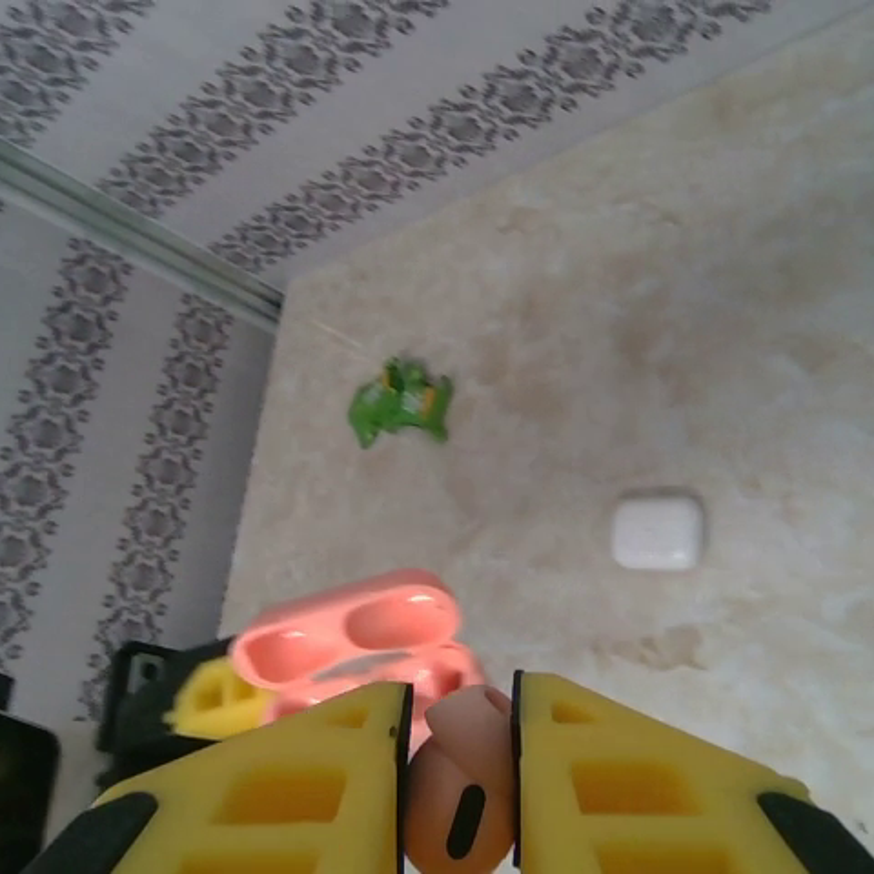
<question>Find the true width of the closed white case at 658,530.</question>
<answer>about 5.6 cm</answer>
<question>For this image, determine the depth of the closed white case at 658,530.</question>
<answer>about 44.0 cm</answer>
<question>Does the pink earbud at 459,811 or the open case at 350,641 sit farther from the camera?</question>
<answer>the open case</answer>
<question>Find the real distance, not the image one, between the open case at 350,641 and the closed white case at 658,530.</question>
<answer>about 30.0 cm</answer>
